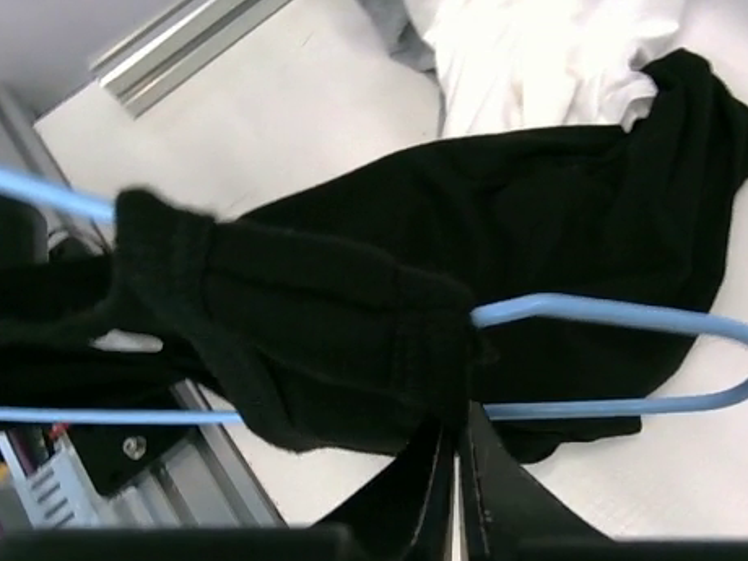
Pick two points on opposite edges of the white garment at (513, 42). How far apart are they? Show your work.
Actual span ≈ 16.5 cm
Endpoints: (428, 42), (670, 42)
Span in pixels = 670 - 428 = 242 px
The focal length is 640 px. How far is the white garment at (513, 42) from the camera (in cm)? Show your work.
Depth = focal length * actual span / span in pixels = 640 * 16.5 / 242 = 43.6 cm
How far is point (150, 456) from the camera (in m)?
0.383
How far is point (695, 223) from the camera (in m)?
0.357
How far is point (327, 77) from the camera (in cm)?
49.2
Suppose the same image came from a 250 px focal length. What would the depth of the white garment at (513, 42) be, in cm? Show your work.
Depth = focal length * actual span / span in pixels = 250 * 16.5 / 242 = 17.0 cm
